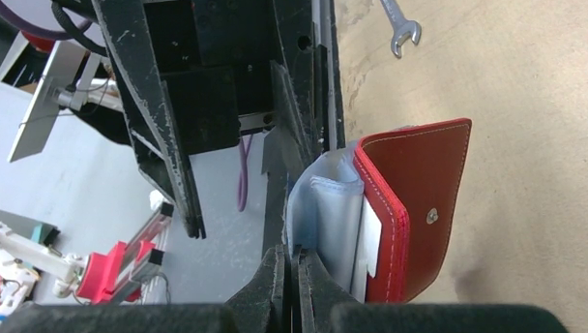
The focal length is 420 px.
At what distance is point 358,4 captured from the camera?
52.5 cm

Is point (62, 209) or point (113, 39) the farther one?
point (62, 209)

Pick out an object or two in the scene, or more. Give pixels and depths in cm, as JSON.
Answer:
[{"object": "table", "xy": [559, 47], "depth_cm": 25.7}, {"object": "small wrench", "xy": [394, 11], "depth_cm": 44.2}, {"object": "card holder", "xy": [418, 203], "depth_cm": 16.6}]

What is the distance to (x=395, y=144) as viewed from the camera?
14.7 centimetres

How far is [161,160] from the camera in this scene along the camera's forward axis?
226mm

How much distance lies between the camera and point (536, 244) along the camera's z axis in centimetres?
22.7

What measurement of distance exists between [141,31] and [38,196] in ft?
9.961

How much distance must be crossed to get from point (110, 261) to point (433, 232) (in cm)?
105.8

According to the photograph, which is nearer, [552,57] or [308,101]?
[308,101]

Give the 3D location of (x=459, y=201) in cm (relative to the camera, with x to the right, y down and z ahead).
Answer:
(11.2, 2.4, 28.2)

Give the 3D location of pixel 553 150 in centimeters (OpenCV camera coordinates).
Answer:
(14.9, -0.9, 23.8)

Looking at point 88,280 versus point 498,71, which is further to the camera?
point 88,280

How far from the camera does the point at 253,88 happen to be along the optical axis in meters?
0.241

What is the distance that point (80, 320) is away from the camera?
33mm

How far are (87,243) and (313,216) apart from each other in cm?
303.1

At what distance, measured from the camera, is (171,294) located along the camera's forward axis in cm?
71.5

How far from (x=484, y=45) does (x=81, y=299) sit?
1.093 m

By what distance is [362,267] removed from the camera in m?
0.128
